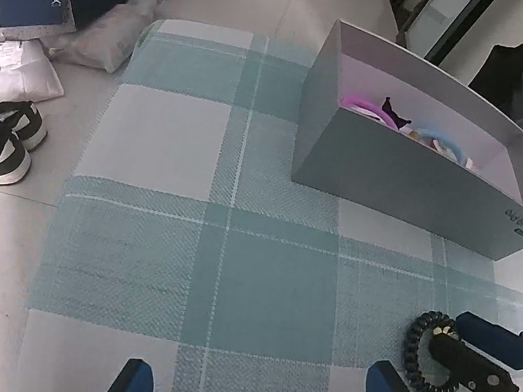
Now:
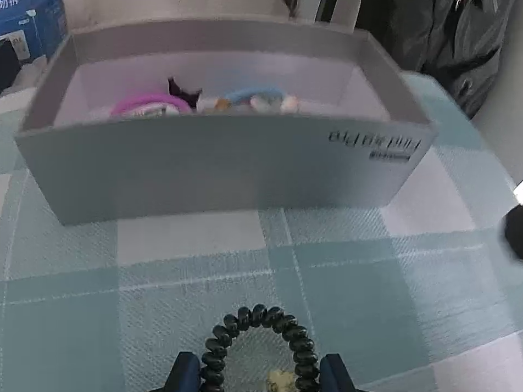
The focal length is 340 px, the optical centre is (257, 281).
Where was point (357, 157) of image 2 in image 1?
[508, 228]
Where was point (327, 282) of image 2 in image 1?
[460, 300]
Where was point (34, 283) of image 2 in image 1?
[262, 220]
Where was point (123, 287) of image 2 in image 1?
[342, 254]
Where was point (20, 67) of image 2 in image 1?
out of view
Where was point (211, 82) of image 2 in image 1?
[411, 114]
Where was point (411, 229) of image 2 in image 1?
[506, 282]
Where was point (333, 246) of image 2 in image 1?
[466, 277]
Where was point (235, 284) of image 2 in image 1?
[412, 281]
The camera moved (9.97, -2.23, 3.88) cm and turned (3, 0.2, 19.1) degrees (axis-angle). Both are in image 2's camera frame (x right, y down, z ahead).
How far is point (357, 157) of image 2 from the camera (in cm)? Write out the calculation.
In image 1: (508, 228)
Lens distortion: too large to triangulate
Estimated depth ≈ 14.1 cm
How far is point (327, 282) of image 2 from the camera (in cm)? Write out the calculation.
In image 1: (460, 300)
Lens distortion: too large to triangulate
Estimated depth ≈ 15.9 cm
